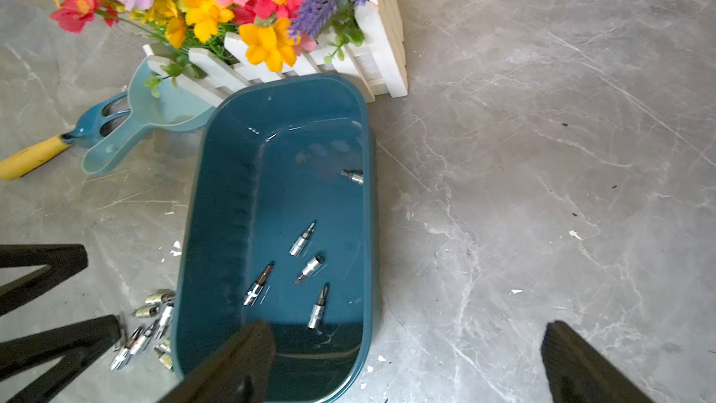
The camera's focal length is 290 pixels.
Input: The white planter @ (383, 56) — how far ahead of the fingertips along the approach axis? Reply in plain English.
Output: The approach-axis offset between the TCP and the white planter @ (383, 56) is 8.5 in.
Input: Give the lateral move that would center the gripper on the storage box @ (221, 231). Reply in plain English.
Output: The lateral offset of the storage box @ (221, 231) from the gripper fingertips is 7.0 in to the left.
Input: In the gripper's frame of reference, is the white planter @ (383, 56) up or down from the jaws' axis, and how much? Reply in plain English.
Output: In the end effector's frame, the white planter @ (383, 56)'s up/down displacement from the approach line is 2.1 in up.
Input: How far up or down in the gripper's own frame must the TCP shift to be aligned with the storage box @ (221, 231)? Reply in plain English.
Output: The up/down offset of the storage box @ (221, 231) from the tool axis, in the gripper's frame, is 3.5 in down.
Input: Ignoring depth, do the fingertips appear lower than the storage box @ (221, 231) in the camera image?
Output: Yes.
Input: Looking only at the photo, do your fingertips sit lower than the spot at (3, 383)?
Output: No.
